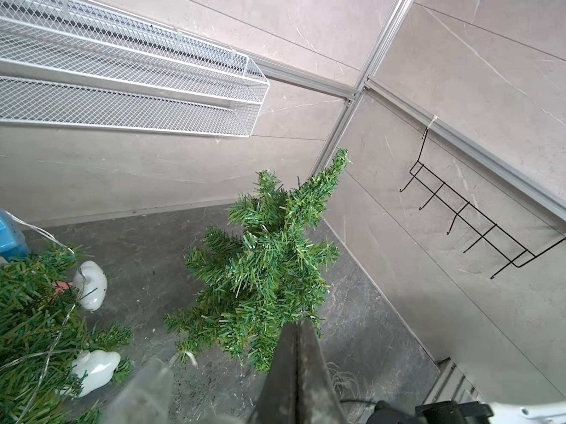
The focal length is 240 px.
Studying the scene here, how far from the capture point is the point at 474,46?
1.769 feet

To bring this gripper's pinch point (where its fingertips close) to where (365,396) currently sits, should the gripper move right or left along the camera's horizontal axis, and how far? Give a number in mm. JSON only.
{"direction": "right", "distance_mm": 182}

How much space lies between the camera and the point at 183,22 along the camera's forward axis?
453mm

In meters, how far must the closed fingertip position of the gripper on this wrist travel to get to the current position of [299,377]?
0.026

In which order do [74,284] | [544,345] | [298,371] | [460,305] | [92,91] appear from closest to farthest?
[298,371] → [74,284] → [92,91] → [544,345] → [460,305]

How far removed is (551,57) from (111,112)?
0.874m

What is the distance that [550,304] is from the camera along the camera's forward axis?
1.649 feet

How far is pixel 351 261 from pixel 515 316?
435mm

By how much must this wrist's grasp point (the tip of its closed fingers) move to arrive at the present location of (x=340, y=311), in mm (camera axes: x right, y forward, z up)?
(159, 574, -215)

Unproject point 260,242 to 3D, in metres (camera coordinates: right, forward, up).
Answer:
(-0.027, 0.308, -0.036)

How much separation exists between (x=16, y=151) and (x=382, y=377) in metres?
0.890

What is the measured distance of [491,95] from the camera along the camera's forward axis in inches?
20.78

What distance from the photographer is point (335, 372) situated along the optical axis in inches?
21.63

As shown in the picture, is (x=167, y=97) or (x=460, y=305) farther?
(x=460, y=305)

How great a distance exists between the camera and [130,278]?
21.20 inches

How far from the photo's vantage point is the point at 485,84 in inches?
21.06

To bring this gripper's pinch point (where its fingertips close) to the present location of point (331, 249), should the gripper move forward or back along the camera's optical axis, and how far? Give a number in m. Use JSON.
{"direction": "forward", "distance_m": 0.272}

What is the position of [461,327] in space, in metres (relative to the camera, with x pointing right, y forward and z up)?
(0.510, 0.656, -0.308)

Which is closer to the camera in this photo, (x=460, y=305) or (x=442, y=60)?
(x=442, y=60)

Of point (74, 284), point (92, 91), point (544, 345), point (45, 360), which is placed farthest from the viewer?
point (544, 345)

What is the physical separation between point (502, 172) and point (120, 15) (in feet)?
2.672

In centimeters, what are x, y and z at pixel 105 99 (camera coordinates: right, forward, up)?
(-32.5, 45.2, 19.5)

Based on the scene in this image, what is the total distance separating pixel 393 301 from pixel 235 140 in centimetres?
72.8

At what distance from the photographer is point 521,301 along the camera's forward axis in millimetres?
542

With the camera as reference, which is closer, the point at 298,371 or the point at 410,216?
the point at 298,371

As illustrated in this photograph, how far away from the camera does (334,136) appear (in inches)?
35.09

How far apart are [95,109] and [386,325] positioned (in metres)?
0.834
